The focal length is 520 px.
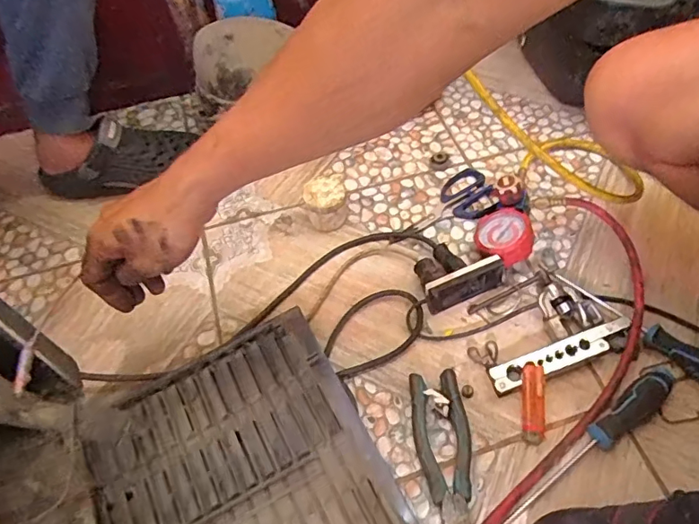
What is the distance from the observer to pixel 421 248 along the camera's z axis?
26.90 inches

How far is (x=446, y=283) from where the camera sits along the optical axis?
1.970ft

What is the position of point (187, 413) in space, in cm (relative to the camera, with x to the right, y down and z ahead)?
(-16.7, 15.7, 55.4)

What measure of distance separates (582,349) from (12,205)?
79.2cm

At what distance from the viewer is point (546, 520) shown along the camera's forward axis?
0.469 m

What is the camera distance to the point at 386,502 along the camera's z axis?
489 millimetres

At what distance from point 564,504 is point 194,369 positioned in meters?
0.405

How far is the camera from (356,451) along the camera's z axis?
51.8cm

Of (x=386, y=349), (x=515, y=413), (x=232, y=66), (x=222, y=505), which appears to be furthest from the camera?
(x=232, y=66)

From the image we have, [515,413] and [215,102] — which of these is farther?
[215,102]

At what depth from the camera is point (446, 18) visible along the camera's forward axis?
12.32 inches

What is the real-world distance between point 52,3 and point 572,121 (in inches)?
28.21

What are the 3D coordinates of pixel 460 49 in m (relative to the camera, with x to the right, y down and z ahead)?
(0.071, -0.135, 0.326)

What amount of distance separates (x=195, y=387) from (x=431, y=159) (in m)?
0.448

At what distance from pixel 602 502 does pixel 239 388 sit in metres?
0.385

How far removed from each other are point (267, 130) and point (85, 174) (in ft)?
1.530

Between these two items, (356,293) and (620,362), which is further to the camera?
(356,293)

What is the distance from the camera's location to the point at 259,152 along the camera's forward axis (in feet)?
1.238

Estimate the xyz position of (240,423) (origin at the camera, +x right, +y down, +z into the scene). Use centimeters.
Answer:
(-11.0, 16.4, 53.9)

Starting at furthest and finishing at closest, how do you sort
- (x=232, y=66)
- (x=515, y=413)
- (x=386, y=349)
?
(x=232, y=66) > (x=386, y=349) > (x=515, y=413)

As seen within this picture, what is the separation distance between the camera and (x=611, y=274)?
637 millimetres

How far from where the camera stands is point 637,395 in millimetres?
514

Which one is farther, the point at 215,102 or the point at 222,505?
the point at 215,102
